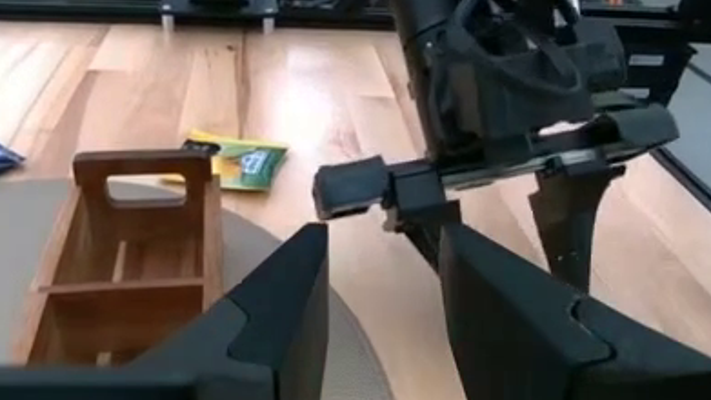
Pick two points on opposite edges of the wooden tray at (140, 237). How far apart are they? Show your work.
Actual size ~ 7.7 cm
Edge pixels: (42, 258), (220, 258)
Size in pixels = 220 - 42 = 178 px
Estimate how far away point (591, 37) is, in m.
0.24
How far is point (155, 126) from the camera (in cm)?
45.7
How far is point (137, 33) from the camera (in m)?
0.61
